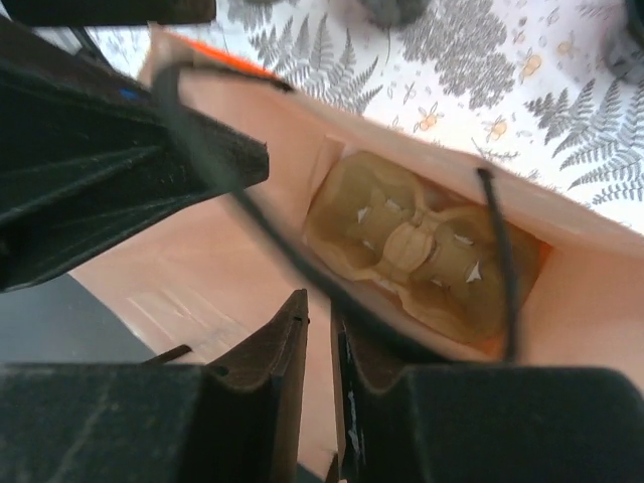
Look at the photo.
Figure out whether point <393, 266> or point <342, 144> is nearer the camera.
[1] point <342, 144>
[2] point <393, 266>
2
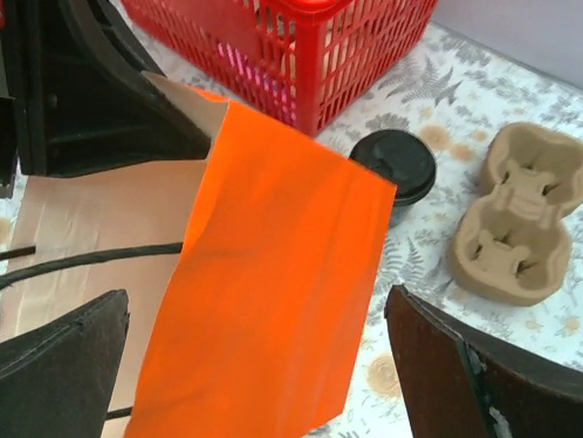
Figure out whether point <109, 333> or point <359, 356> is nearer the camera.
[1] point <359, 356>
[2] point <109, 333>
2
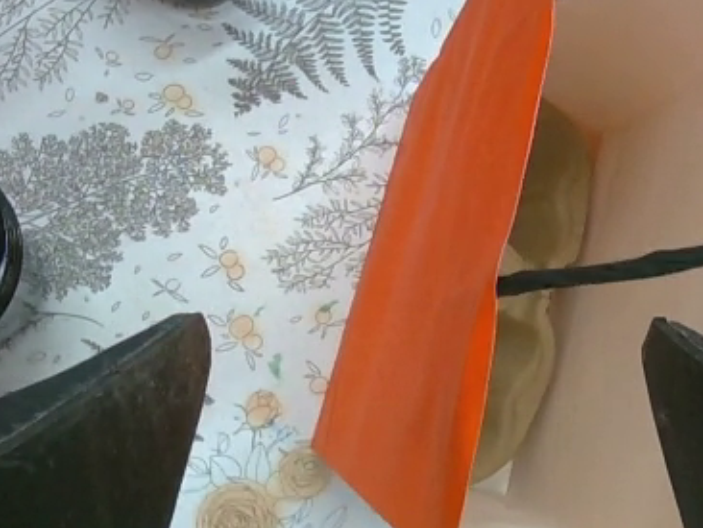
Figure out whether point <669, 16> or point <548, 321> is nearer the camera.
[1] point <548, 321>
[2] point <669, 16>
2
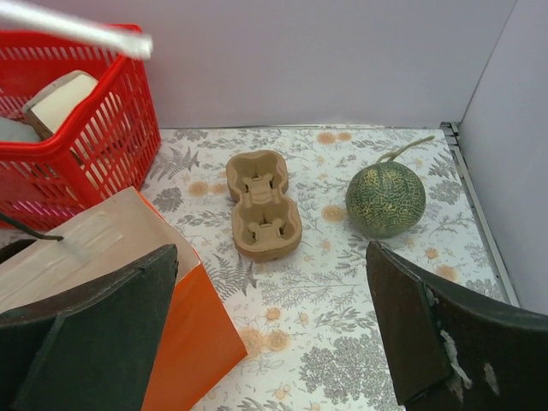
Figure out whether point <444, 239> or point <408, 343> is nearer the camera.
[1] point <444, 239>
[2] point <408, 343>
2
